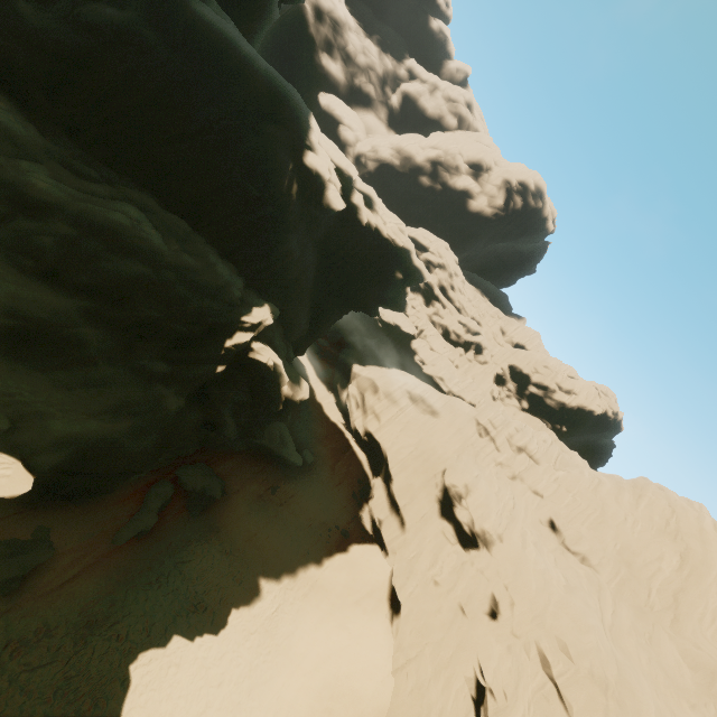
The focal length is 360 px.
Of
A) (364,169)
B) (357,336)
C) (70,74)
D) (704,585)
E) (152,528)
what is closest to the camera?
(70,74)

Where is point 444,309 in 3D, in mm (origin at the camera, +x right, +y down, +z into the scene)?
(13290, -7557, 55594)

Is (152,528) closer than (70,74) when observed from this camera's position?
No

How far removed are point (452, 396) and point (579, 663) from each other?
2676 centimetres

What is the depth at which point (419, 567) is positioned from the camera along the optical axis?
2694cm

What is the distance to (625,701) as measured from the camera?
1812 cm

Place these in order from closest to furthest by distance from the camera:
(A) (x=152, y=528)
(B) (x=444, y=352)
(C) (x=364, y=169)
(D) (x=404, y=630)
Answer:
1. (A) (x=152, y=528)
2. (D) (x=404, y=630)
3. (B) (x=444, y=352)
4. (C) (x=364, y=169)

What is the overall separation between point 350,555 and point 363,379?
1927 cm

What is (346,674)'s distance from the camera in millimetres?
20125

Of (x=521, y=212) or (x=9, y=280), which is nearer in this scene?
(x=9, y=280)

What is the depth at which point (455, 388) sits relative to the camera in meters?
43.6

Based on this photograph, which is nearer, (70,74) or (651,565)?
(70,74)

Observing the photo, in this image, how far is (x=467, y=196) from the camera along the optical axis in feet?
233

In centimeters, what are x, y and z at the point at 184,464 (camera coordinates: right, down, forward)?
(-1071, 651, 2203)

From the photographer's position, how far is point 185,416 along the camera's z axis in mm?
16656

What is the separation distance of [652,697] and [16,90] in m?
41.8

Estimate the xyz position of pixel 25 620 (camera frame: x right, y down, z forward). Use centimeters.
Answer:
(-1254, 984, 1348)

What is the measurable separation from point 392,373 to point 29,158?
120ft

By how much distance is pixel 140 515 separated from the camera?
18.5 m

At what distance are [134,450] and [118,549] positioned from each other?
281 inches

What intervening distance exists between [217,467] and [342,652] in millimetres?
13591

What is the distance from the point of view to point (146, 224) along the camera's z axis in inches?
648

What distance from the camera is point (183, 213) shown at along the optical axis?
20.6 m
